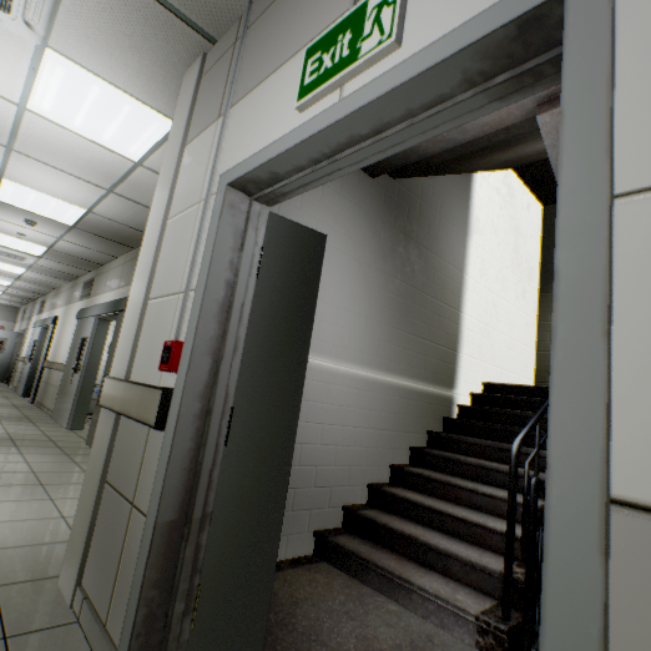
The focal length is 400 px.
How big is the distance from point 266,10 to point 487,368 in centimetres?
472

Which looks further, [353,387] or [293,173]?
[353,387]

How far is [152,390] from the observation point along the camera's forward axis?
1810 millimetres

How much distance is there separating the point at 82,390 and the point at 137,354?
630 centimetres

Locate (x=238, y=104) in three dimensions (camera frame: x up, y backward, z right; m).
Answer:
(1.13, -2.02, -0.44)

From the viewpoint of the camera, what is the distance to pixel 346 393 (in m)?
3.51

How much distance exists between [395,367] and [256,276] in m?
2.43

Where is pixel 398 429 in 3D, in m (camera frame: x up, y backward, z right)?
(-1.04, -4.01, 0.73)

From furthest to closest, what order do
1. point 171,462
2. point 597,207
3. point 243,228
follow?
point 243,228, point 171,462, point 597,207

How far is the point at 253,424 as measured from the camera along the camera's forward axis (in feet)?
6.17

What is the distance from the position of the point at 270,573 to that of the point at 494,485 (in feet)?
7.75

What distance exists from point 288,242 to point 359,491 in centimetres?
250

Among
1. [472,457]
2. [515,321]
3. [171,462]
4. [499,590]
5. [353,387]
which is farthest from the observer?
[515,321]

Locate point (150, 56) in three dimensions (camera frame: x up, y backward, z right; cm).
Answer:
(183, -268, -119)

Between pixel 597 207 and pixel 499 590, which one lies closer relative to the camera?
pixel 597 207

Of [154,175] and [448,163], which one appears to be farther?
[154,175]

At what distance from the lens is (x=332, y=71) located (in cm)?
139

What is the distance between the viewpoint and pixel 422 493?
358 centimetres

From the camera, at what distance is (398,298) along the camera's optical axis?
4088mm

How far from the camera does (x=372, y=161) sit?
1502 mm

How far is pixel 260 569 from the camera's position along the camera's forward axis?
6.05 ft

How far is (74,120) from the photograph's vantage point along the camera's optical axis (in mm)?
3501

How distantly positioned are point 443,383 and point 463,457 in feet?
3.35
